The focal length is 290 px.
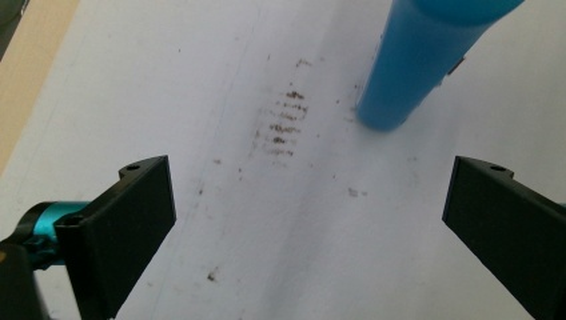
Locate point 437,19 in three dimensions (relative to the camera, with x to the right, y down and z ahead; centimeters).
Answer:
(6.0, -5.5, 11.2)

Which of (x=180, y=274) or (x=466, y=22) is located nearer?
(x=466, y=22)

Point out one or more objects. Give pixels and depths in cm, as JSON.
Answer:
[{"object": "bottle", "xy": [427, 60], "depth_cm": 13.6}]

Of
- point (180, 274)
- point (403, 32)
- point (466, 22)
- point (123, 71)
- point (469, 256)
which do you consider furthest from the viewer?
point (123, 71)

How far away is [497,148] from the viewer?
24.2 cm

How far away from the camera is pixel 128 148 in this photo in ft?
0.922

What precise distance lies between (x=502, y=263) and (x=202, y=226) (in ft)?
0.749

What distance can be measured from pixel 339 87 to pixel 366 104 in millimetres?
53

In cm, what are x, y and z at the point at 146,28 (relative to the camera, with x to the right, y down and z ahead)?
(-14.3, -13.7, 30.1)

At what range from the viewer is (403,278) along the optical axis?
0.235m

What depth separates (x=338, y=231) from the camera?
246mm

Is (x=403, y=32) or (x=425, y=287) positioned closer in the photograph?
(x=403, y=32)

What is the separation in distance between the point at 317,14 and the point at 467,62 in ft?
0.475

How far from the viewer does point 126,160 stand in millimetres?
279

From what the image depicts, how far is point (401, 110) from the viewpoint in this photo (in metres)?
0.198

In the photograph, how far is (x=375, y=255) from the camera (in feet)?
0.787

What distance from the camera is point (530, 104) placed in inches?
9.63

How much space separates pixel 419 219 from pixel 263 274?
0.139 meters
